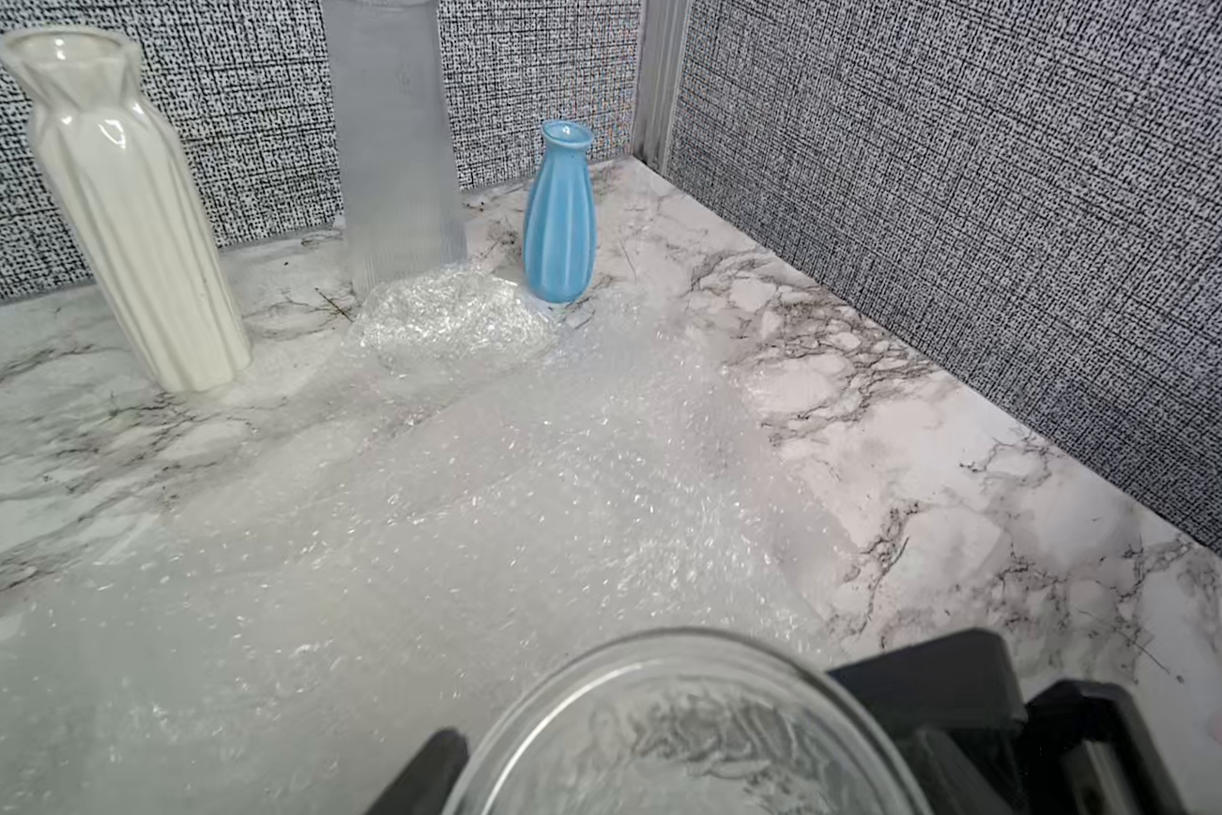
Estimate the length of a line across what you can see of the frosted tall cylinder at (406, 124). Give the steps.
Real size ~ 7.4 cm
Edges: (336, 132), (448, 120)
Apparent size = sqrt((448 - 336)**2 + (132 - 120)**2) = 113 px
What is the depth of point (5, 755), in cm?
25.2
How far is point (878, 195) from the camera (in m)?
0.605
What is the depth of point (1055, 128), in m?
0.485
